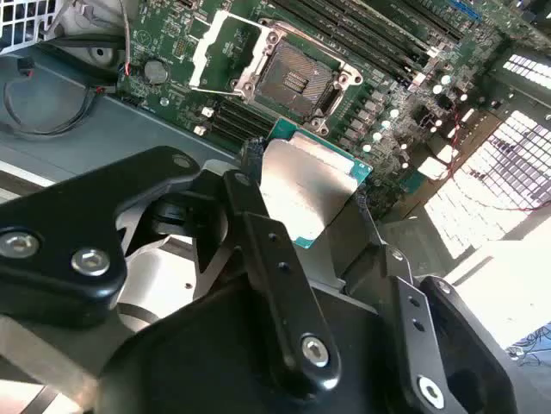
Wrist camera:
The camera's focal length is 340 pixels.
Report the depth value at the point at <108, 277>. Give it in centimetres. 6.2 cm or so.
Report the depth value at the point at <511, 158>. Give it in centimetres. 26.2 cm or so.
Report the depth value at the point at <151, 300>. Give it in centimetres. 38.9 cm or so.
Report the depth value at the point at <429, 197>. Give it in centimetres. 33.2 cm or so.
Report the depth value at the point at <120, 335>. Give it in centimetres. 6.2 cm or so.
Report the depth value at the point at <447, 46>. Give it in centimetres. 28.3 cm or so.
